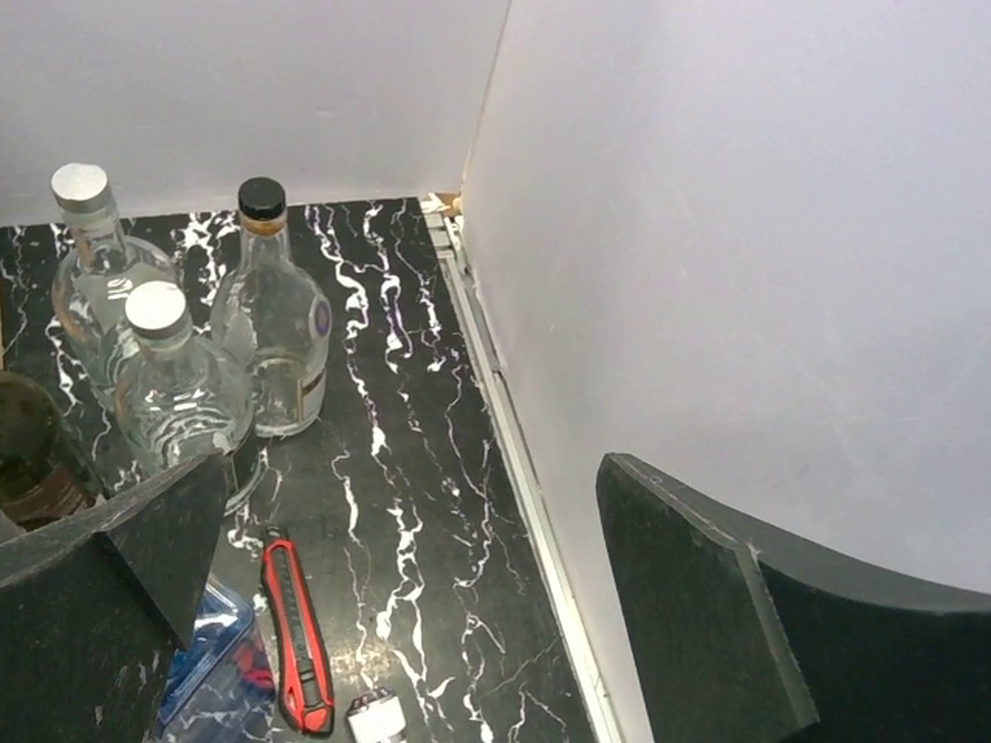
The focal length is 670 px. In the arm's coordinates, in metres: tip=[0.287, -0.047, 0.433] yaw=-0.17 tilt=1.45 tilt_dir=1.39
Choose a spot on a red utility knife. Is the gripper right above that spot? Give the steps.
Red utility knife: pixel (305, 697)
Spot straight below the gripper: (341, 708)
Offset right in the image ≈ -0.027 m
Offset up in the image ≈ 0.005 m
Image right, in the arm's axes = (cos(yaw), sin(yaw)) = (cos(-0.17), sin(-0.17)) = (0.986, -0.169)
Image up, in the arm's axes = (-sin(yaw), cos(yaw)) = (0.169, 0.986)
Move = offset right × image right + offset up × image up = -0.027 × (0.986, -0.169) + 0.005 × (0.169, 0.986) = (-0.026, 0.009) m
Target = tip + move = (0.287, -0.047) + (-0.026, 0.009) = (0.261, -0.038) m
Distance to move = √((-0.026)² + 0.009²) = 0.028 m
Lined up (within 0.02 m)? 0.028 ≥ 0.02, so no
